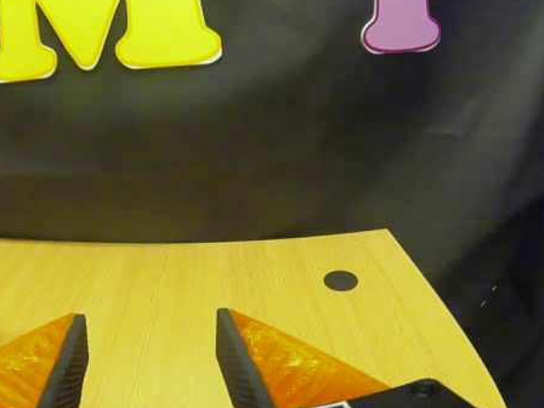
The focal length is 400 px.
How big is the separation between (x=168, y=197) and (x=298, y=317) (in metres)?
0.311

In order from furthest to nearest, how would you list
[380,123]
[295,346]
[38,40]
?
[380,123] → [38,40] → [295,346]

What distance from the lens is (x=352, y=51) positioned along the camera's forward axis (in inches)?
21.32

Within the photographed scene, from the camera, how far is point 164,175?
60.6 centimetres

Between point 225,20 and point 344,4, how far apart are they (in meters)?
0.184

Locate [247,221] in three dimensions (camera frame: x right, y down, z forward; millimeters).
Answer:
(-44, 36, 709)

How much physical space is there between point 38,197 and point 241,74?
424 millimetres

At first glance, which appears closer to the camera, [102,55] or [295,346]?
[295,346]

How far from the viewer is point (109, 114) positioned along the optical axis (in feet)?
1.704

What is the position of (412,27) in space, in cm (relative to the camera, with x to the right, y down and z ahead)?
(24.8, -29.7, 53.8)

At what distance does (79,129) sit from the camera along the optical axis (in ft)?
1.721

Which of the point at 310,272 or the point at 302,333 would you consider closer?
the point at 302,333

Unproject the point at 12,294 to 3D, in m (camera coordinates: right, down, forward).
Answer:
(-0.400, 0.187, 0.513)

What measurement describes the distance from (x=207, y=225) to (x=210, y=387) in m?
0.351

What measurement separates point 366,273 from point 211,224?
0.296 m

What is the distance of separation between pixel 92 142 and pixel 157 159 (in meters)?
0.106

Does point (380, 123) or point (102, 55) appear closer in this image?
point (102, 55)

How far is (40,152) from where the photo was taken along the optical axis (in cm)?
53.7

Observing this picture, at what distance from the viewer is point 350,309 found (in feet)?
1.890

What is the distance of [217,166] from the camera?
614 mm

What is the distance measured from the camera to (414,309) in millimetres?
567

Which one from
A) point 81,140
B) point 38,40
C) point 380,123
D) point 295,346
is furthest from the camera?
point 380,123

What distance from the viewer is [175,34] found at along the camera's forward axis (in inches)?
18.73
